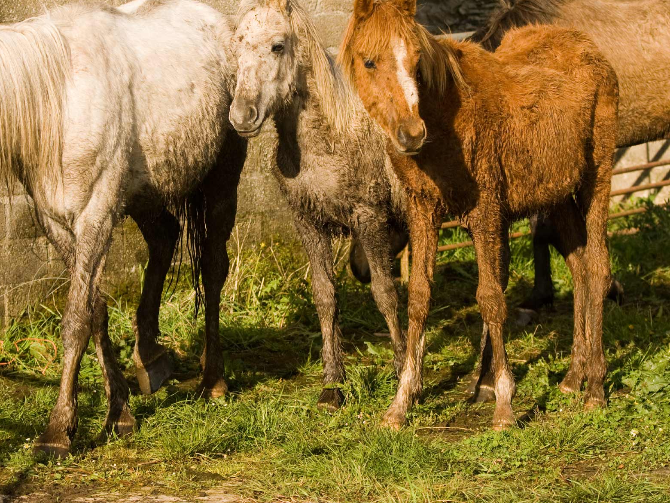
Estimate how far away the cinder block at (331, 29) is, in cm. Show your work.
Edges: (312, 16), (349, 16)
Actual size ≈ 28.6 cm
Size in pixels = 349 - 312 = 37 px
Focal length ≈ 1920 px
Distance from the camera = focal length × actual size / size in pixels = 1920 × 28.6 / 37 = 1484.1 cm
